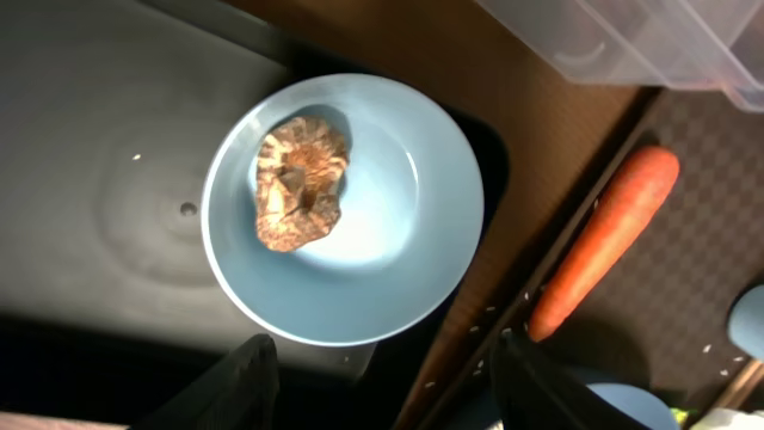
Suppose a sheet of paper hides the photo's left half. Would most of the short orange carrot be hidden?
No.

Turn this picture upside down. Is the short orange carrot then on the right or left of the light-blue cup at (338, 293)?
Left.

